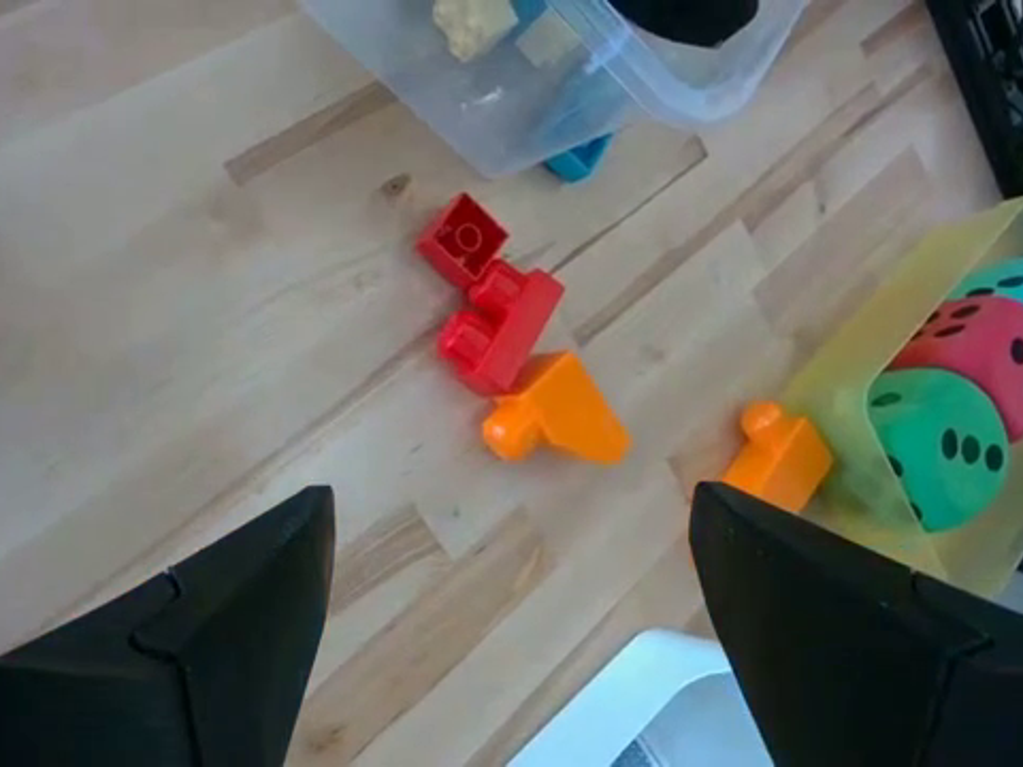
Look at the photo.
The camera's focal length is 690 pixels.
Prompt: Please report the distance between the lens and the orange block at x=557, y=412. [inches]
Response: Approximately 13.5 in.

Prompt: Checking: how far is the red block at x=489, y=333 from my camera right now? [inches]
Response: Approximately 13.2 in.

Prompt: What is the true length of the red block at x=489, y=333, not its size in pixels? [inches]
Response: Approximately 2.3 in.

Prompt: Not the length, the width: how wide is the red block at x=489, y=333? [inches]
Response: Approximately 1.5 in.

Prompt: Give an estimate of the distance between the orange block at x=557, y=412 and the red block at x=489, y=333. [inches]
Response: Approximately 2.0 in.

